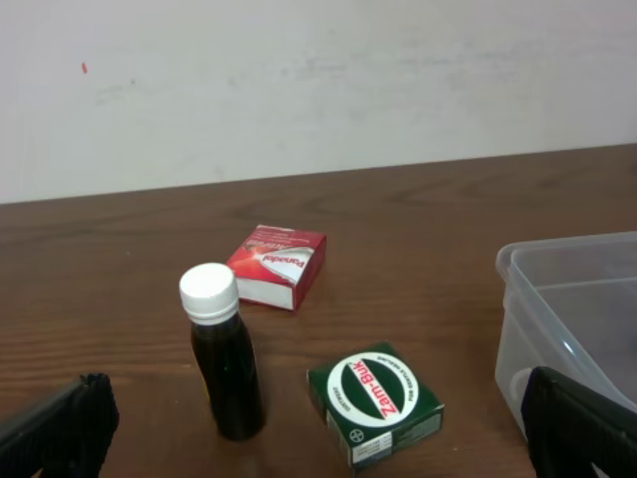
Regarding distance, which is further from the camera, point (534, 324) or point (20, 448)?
point (534, 324)

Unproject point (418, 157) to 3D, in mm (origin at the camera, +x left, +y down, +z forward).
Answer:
(-142, -116, 616)

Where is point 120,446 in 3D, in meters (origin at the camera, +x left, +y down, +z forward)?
(0.125, 0.131, 0.267)

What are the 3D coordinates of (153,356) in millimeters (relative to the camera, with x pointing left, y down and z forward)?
(129, 91, 331)

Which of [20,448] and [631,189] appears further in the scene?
[631,189]

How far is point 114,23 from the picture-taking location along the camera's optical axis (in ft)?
1.622

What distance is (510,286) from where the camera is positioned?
244 mm

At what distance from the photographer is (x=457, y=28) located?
529 millimetres

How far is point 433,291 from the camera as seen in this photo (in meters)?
0.382

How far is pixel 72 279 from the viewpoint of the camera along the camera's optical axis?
0.429 m

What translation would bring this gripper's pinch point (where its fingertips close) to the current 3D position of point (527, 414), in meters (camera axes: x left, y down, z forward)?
(-0.049, 0.005, 0.000)

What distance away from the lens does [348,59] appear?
1.764 feet

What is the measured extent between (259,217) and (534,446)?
44.7cm

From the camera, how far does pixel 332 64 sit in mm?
539

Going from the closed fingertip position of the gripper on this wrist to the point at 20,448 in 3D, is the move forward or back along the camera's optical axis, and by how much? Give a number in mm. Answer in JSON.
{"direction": "back", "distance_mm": 30}

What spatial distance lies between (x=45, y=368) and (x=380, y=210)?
1.208 feet

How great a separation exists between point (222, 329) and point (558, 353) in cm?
16.4

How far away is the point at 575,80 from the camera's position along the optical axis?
0.577 meters

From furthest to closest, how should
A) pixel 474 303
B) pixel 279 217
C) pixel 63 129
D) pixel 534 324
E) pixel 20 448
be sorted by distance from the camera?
pixel 63 129 → pixel 279 217 → pixel 474 303 → pixel 534 324 → pixel 20 448

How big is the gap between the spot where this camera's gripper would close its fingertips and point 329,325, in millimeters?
260

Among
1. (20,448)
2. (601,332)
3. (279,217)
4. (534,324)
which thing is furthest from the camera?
(279,217)

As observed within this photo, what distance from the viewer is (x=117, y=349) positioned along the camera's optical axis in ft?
1.117

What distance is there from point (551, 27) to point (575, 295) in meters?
0.418

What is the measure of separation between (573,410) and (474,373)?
0.792 ft

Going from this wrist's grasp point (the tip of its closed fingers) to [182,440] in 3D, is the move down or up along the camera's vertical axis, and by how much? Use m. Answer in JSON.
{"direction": "down", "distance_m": 0.093}

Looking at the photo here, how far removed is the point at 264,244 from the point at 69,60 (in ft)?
1.157

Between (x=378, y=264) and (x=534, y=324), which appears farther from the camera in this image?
(x=378, y=264)
